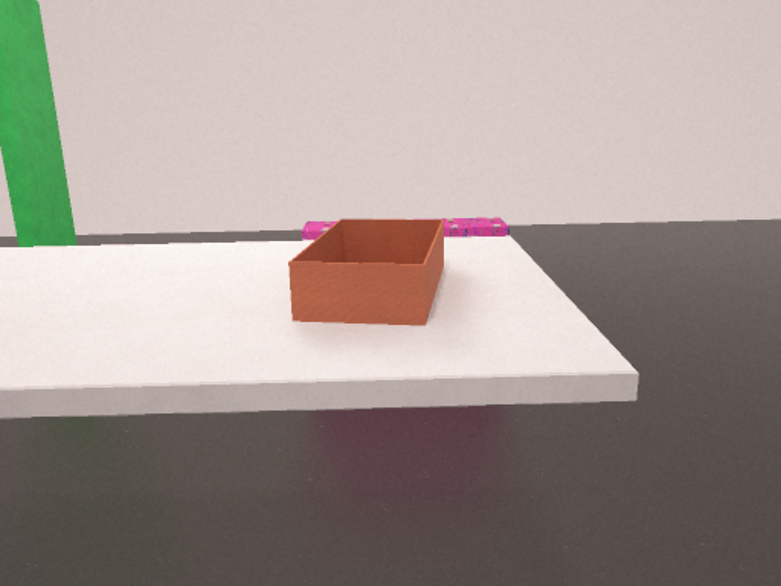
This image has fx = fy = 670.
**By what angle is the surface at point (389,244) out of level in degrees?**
90

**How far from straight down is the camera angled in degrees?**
73

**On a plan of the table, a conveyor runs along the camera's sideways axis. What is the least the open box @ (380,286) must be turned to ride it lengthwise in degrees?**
81

